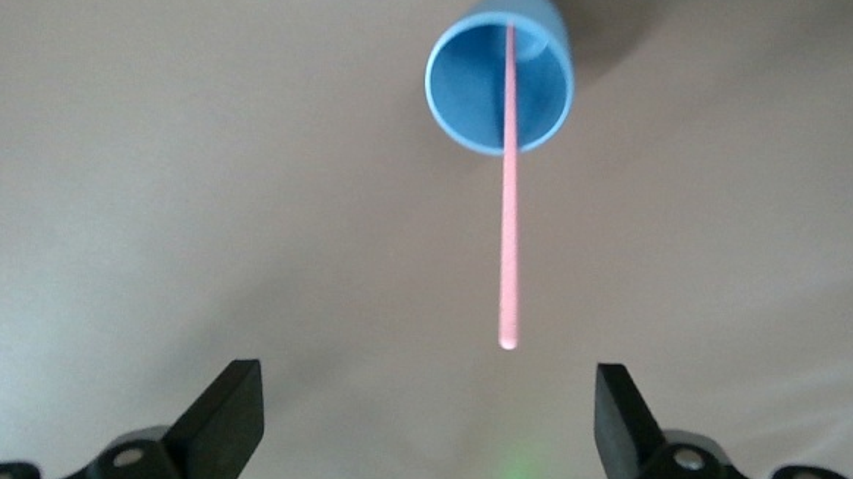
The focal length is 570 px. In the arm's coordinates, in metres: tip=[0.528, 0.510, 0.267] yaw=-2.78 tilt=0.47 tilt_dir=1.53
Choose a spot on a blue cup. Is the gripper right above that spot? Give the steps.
Blue cup: pixel (463, 79)
Going straight down, the gripper lands at: (504, 135)
Error right in the picture ~ -0.032 m
Error up in the picture ~ 0.003 m
Picture right, in the arm's axes = (cos(yaw), sin(yaw)) = (cos(-2.78), sin(-2.78)) = (-0.935, -0.354)
Picture up, in the arm's axes = (-sin(yaw), cos(yaw)) = (0.354, -0.935)
Move = error right * picture right + error up * picture up = -0.032 * (-0.935, -0.354) + 0.003 * (0.354, -0.935) = (0.031, 0.009) m
Goal = tip + move = (0.528, 0.510) + (0.031, 0.009) = (0.559, 0.519) m
Distance to move = sqrt(0.031**2 + 0.009**2) = 0.032 m
Lined up (within 0.02 m)? 0.032 >= 0.02, so no
